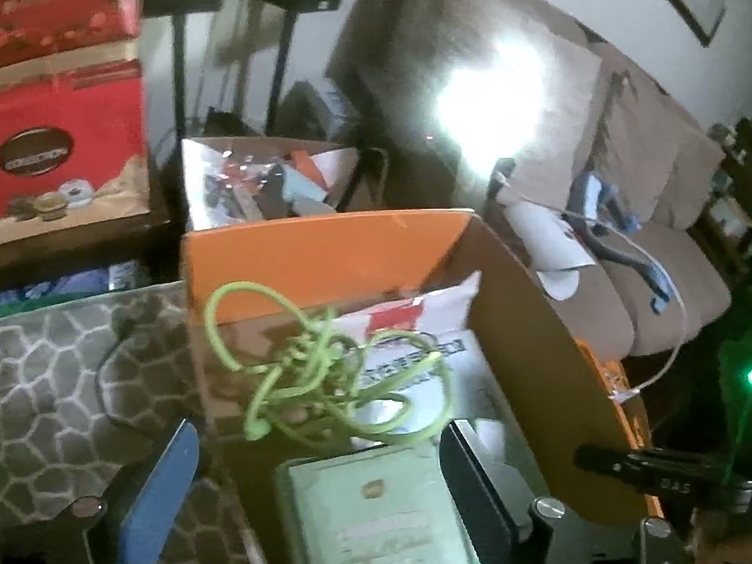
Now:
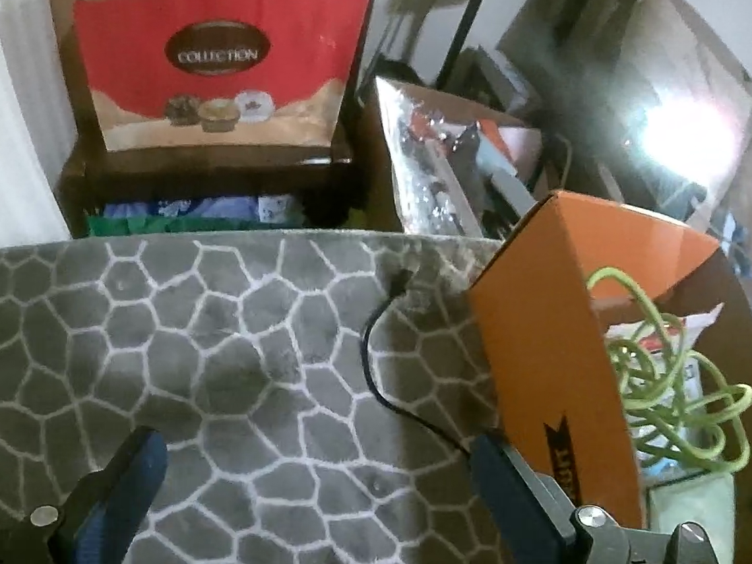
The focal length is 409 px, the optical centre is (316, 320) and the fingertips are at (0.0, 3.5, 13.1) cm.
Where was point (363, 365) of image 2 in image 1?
[97, 395]
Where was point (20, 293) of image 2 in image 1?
out of view
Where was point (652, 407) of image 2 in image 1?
[307, 393]
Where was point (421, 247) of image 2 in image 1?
[146, 297]
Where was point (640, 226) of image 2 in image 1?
[325, 231]
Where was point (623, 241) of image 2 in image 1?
[299, 251]
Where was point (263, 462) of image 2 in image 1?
[37, 468]
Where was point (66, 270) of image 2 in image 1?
out of view
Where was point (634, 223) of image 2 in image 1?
[314, 230]
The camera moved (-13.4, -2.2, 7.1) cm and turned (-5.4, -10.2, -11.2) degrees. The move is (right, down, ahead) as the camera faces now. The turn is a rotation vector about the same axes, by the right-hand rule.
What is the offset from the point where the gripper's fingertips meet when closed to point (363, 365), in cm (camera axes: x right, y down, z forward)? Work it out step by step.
Same point in image 1: (97, 395)
Lens distortion: too large to triangulate
Estimated depth ~ 20.7 cm
Right of the camera = (x - centre x) * depth / focal length = (363 - 316) * 20.7 / 409 = 2.4 cm
Down from the camera = (y - centre y) * depth / focal length = (365 - 320) * 20.7 / 409 = 2.3 cm
Offset = (right, down, depth) - fingertips = (2.4, 2.3, 20.7) - (0.0, 3.5, 13.1) = (2.4, -1.2, 7.6) cm
If I closed now, would that point be between the fingertips? no
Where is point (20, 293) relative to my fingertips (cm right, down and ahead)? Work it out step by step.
Same point in image 1: out of view, so can't triangulate
Estimated depth ~ 19.1 cm
Right of the camera ~ -17.2 cm
Down from the camera ~ -1.6 cm
Offset = (right, down, depth) - fingertips = (-17.2, -1.6, 19.1) - (0.0, 3.5, 13.1) = (-17.2, -5.1, 6.0) cm
If I closed now, would that point be between the fingertips? no
